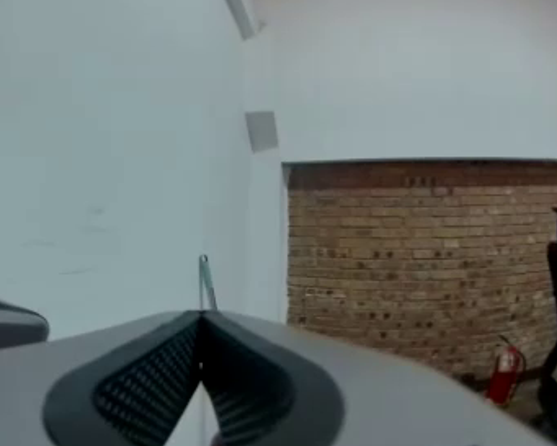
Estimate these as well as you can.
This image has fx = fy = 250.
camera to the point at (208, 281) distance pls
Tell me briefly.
About 70.9 centimetres.
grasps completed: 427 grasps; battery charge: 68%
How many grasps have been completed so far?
427 grasps
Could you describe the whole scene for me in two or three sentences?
The view is of an indoor space with tall, pale walls and a section of exposed brown brick on the right. A red fire extinguisher stands near the brick at the lower right. Dark gripper fingers with a ridged texture and a pale, curved surface fill the bottom of the view.
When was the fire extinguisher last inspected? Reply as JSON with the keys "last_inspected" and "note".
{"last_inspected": null, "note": "I can't tell from the photo when it was last inspected."}
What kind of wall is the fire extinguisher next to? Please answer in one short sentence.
The fire extinguisher is next to a brick wall.
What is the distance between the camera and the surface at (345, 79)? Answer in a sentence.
That's 132.0 centimetres.
